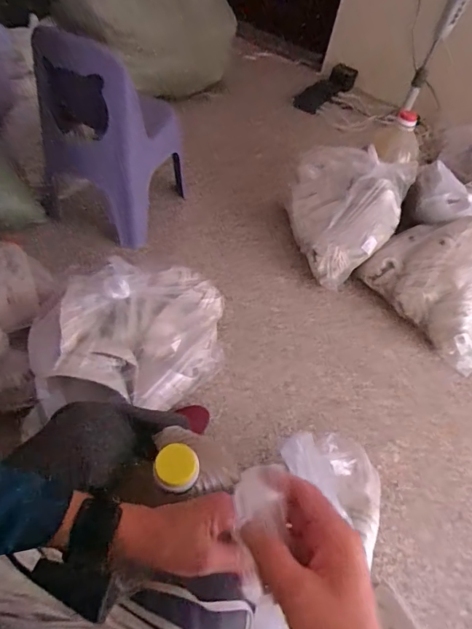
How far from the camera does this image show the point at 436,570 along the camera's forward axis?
89.4 centimetres

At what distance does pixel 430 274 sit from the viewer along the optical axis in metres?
1.241

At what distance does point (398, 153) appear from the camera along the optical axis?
137.9cm

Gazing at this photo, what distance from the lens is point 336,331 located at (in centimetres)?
126.5

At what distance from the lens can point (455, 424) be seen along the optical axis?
1.128 meters

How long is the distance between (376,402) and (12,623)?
95.0 cm

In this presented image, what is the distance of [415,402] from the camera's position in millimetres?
1161

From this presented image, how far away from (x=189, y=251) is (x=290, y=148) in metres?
0.867

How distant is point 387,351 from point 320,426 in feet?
1.087

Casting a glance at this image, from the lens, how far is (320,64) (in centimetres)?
206.1

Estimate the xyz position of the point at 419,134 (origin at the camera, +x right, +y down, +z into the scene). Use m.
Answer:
(0.898, -0.880, 2.061)

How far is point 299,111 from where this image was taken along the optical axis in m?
2.003

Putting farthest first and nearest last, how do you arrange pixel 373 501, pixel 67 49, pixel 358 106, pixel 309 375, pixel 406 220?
pixel 358 106 > pixel 406 220 > pixel 309 375 > pixel 67 49 > pixel 373 501

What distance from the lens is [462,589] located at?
87.3 cm

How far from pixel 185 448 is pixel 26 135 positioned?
113.1 cm

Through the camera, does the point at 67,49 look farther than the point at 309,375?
No

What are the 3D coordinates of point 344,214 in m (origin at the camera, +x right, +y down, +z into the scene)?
(0.334, -0.308, 1.297)

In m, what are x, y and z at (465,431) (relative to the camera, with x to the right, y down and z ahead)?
(0.606, 0.309, 1.117)

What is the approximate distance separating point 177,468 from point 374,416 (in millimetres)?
710

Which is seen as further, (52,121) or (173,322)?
(52,121)

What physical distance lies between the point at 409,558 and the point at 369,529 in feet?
0.715

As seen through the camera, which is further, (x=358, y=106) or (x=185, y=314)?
(x=358, y=106)

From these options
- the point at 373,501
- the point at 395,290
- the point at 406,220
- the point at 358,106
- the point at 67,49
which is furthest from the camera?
the point at 358,106
